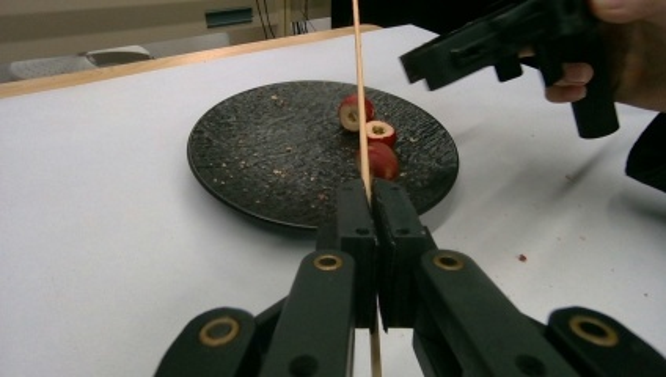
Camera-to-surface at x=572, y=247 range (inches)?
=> 9.1
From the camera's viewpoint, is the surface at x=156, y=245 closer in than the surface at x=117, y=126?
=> yes
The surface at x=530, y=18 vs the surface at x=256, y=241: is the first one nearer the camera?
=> yes
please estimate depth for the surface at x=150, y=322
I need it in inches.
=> 6.7
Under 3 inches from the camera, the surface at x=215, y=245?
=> no
